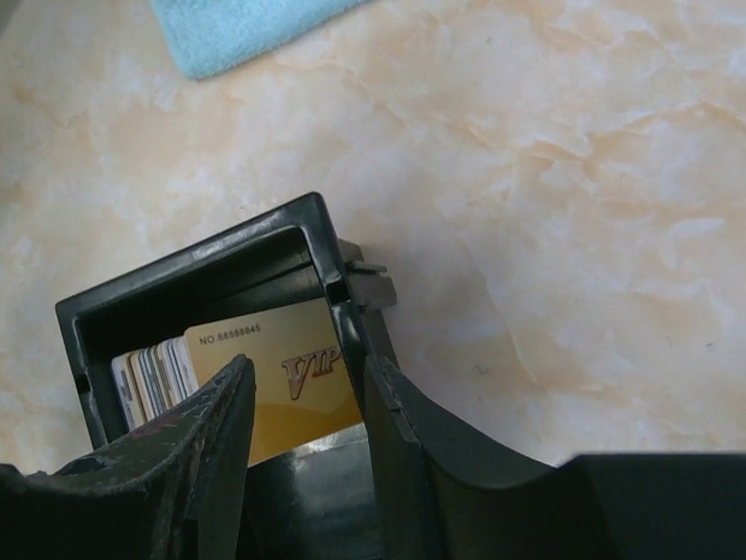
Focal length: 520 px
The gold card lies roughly 5.9 cm from the fingertips.
